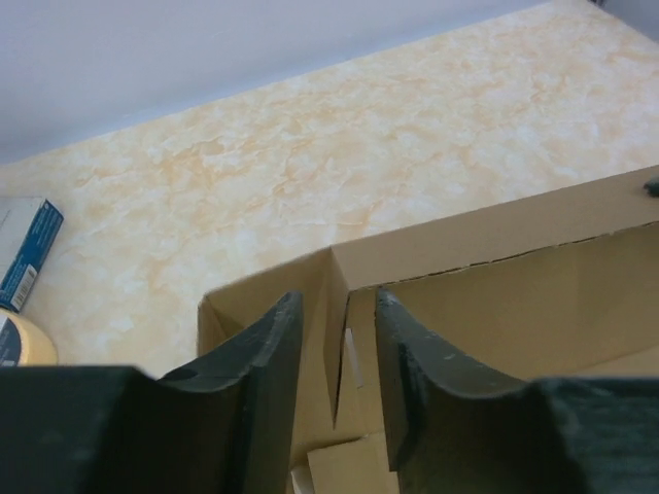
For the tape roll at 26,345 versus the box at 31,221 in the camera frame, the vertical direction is down.
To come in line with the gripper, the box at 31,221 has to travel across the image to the right.
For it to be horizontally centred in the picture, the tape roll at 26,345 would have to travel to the right.
